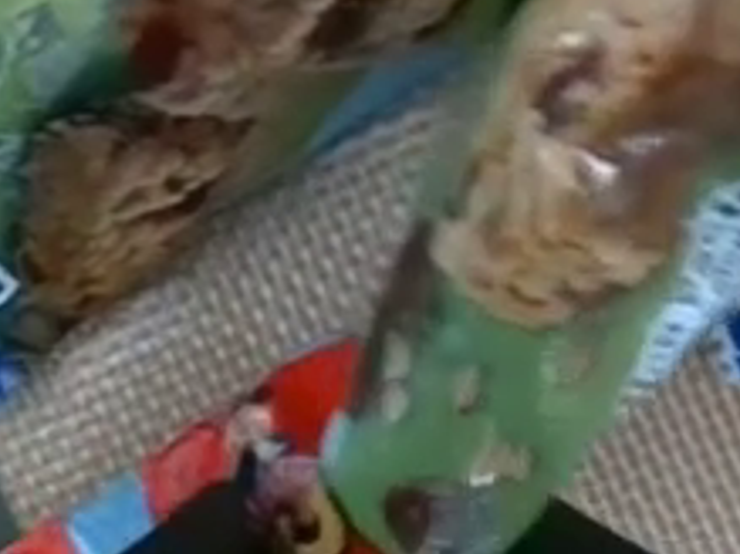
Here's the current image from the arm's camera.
Between the spot at [38, 413] and the spot at [498, 241], what's closest to the camera? The spot at [498, 241].
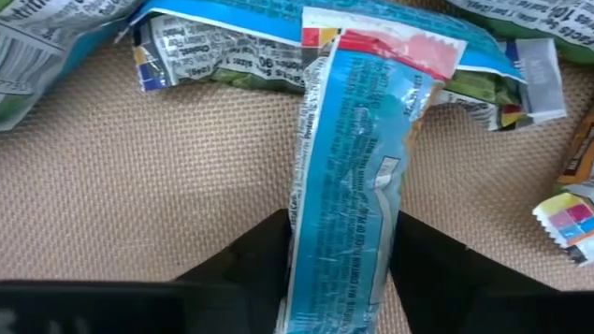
Between the spot at [284, 179] and the spot at [325, 112], what's closest to the camera? The spot at [325, 112].
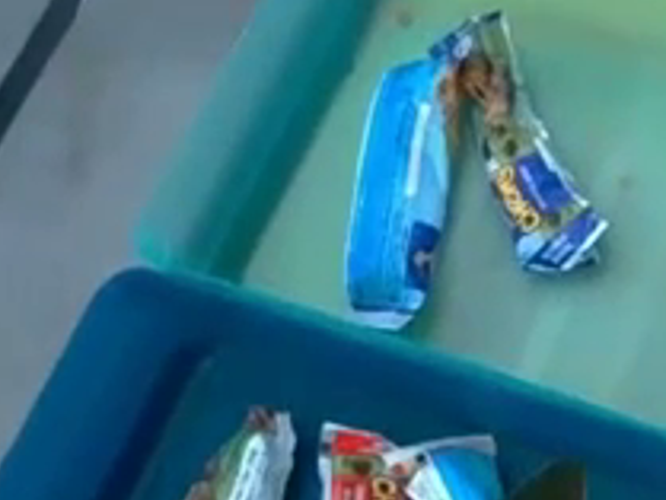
Between the spot at [205, 55] and the spot at [645, 144], what's closest to the camera? The spot at [645, 144].
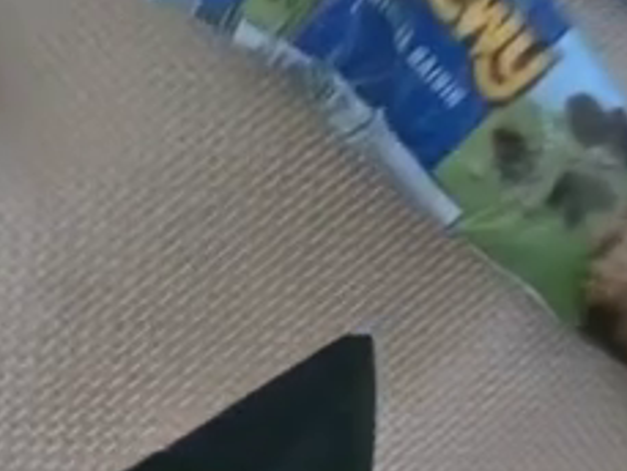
Between the spot at [321, 466] and the spot at [354, 294], what's closest to the camera? The spot at [321, 466].
